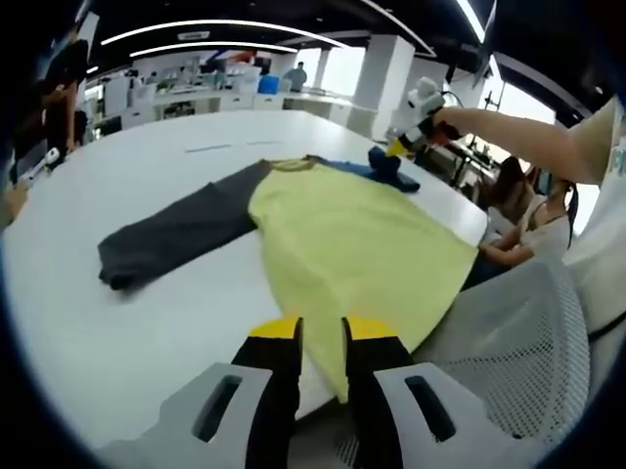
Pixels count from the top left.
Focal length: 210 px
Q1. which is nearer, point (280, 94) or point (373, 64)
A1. point (280, 94)

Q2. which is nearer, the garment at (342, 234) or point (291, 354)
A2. point (291, 354)

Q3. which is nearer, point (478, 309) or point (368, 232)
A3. point (478, 309)

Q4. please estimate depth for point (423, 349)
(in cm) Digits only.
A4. 17.6

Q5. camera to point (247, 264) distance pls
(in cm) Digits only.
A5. 22.2

